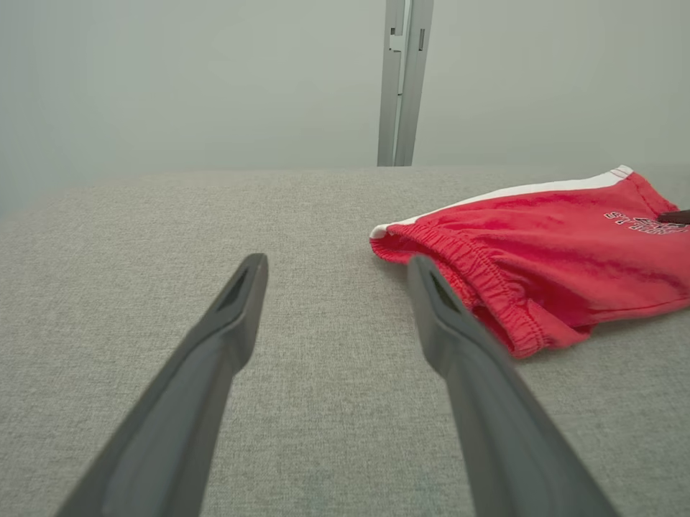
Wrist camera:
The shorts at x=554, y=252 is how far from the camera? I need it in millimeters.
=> Roughly 214 mm
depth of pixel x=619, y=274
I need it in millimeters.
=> Roughly 216 mm
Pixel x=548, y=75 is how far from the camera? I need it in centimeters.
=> Roughly 67.2 cm
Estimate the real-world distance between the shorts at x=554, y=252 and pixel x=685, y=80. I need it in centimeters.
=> Roughly 81.7 cm
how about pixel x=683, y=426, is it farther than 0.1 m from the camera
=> Yes
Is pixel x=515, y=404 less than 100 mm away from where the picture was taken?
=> Yes
